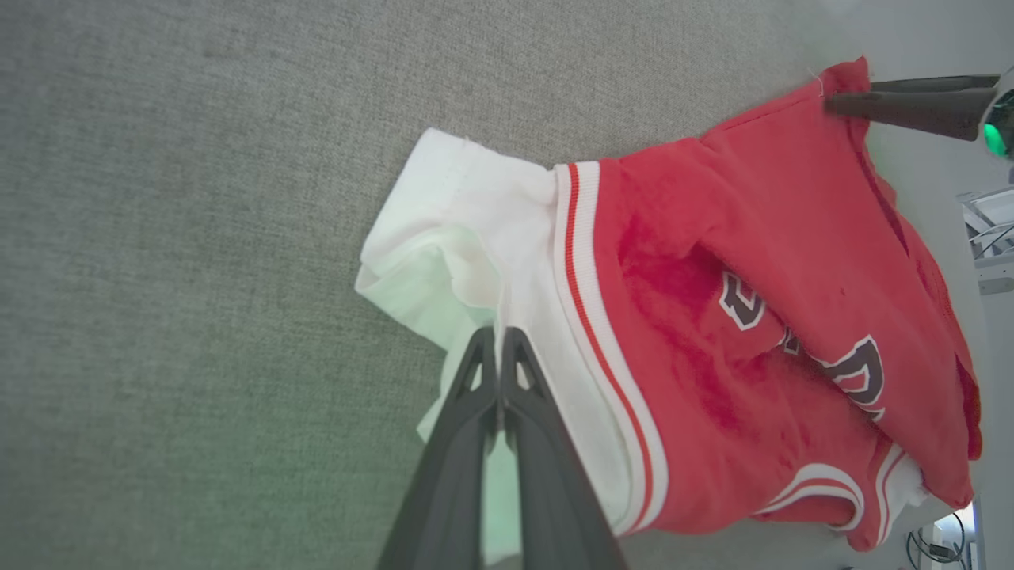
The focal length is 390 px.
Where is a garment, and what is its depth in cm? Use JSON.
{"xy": [709, 271], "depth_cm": 15.5}
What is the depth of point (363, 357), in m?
0.117
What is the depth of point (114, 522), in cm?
9.6
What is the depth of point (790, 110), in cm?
20.5
